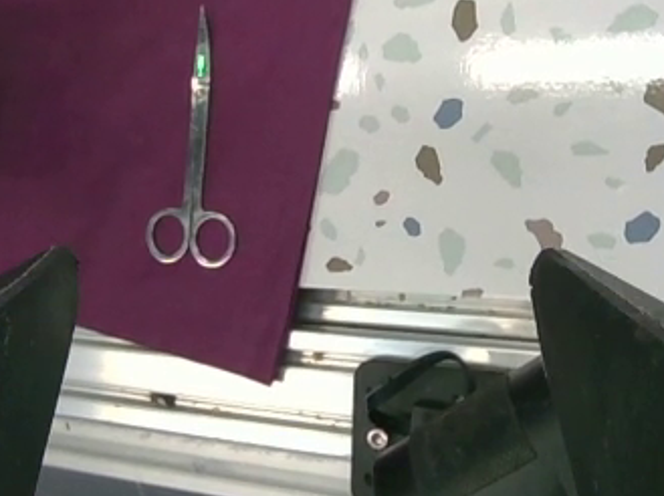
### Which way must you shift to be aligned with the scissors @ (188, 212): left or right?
left

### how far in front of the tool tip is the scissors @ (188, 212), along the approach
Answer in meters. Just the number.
0.171

